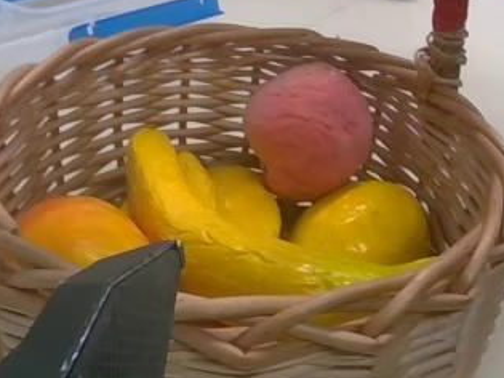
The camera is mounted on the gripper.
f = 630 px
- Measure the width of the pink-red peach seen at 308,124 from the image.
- about 2.1 inches
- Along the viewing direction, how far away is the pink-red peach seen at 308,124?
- about 10.6 inches
